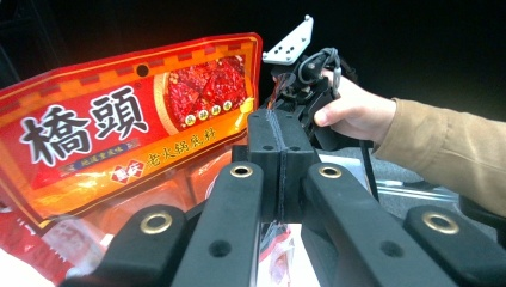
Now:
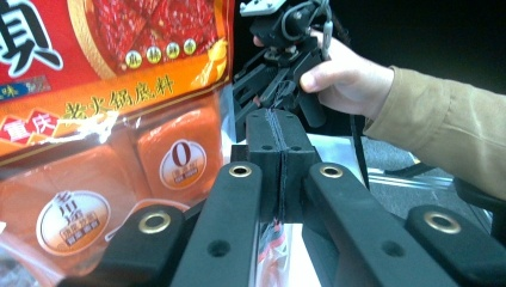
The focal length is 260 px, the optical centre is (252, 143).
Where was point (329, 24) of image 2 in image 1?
[338, 70]
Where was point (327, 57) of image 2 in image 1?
[337, 95]
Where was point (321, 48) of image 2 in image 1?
[332, 87]
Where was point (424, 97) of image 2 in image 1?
[423, 126]
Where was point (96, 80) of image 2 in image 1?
[166, 136]
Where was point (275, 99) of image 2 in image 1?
hidden
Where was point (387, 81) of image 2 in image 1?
[390, 113]
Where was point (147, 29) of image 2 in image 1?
[199, 98]
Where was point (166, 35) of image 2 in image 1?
[212, 100]
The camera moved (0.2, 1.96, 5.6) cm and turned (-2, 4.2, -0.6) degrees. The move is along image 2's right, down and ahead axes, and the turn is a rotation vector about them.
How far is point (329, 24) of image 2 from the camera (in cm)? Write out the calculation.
Match in image 1: (338, 70)
Lens distortion: small
With the camera's turn undone = (338, 70) rotated by (2, -4.2, 0.6) degrees = (319, 63)
Shift in y = 63 - 24 = 39 px
Pixels from centre = 63 - 143 = -80 px
Depth = (focal length * move down - pixels from centre * move ahead) / shift = (260 * 1.96 - (-80) * 5.6) / 39 = (509.6 - (-448)) / 39 = 957.6 / 39 = 24.6 cm
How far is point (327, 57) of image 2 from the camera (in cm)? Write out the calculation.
Match in image 1: (337, 95)
Lens distortion: small
With the camera's turn undone = (337, 95) rotated by (2, -4.2, 0.6) degrees = (317, 87)
Shift in y = 87 - 57 = 30 px
Pixels from centre = 87 - 143 = -56 px
Depth = (focal length * move down - pixels from centre * move ahead) / shift = (260 * 1.96 - (-56) * 5.6) / 30 = (509.6 - (-313.6)) / 30 = 823.2 / 30 = 27.4 cm
